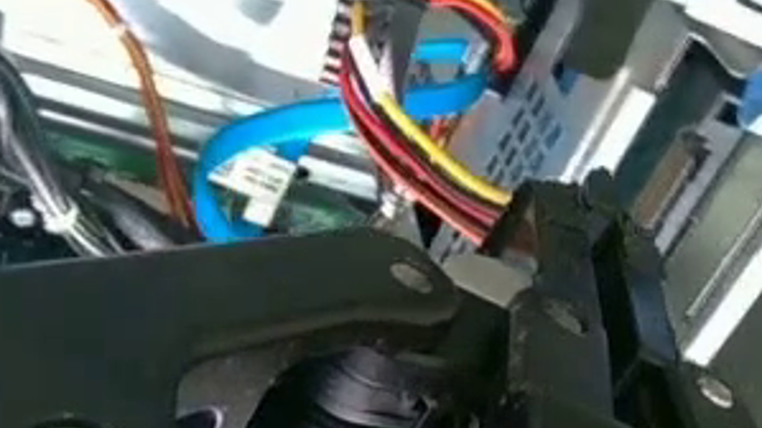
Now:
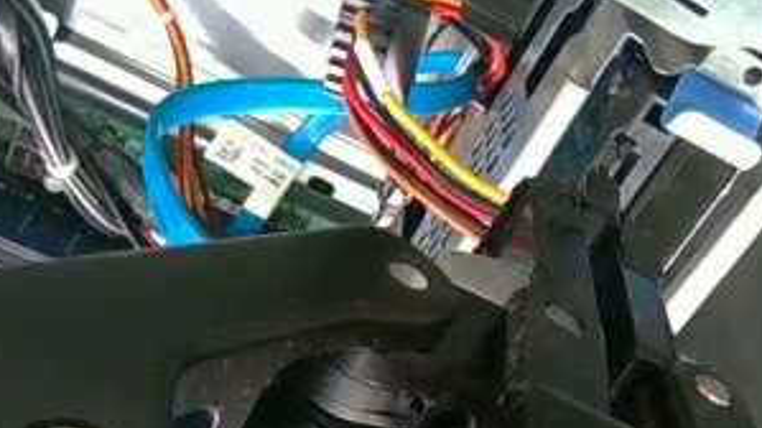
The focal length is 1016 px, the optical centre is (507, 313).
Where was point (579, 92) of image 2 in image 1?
[647, 97]
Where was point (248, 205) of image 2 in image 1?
[248, 214]
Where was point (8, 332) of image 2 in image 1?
on the gripper
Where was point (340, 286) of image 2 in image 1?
on the gripper
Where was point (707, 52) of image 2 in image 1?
out of view
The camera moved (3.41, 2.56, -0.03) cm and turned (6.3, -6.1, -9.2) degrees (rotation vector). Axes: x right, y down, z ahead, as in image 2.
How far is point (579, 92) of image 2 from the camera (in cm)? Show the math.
In image 1: (647, 97)
Lens distortion: small
Without the rotation = (647, 97) rotated by (-6.3, 6.1, 9.2) degrees = (780, 242)
Disparity in x = 780 - 579 = 201 px
Pixels from centre = 780 - 507 = 273 px
Depth = (focal length * move right - pixels from centre * move ahead) / disparity = (1016 * 3.41 - 273 * (-0.03)) / 201 = (3464.56 - (-8.19)) / 201 = 3472.75 / 201 = 17.3 cm
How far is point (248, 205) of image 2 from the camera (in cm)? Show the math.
In image 1: (248, 214)
Lens distortion: small
Without the rotation = (248, 214) rotated by (-6.3, 6.1, 9.2) degrees = (371, 296)
Disparity in x = 371 - 248 = 123 px
Pixels from centre = 371 - 507 = -136 px
Depth = (focal length * move right - pixels from centre * move ahead) / disparity = (1016 * 3.41 - (-136) * (-0.03)) / 123 = (3464.56 - 4.08) / 123 = 3460.48 / 123 = 28.1 cm
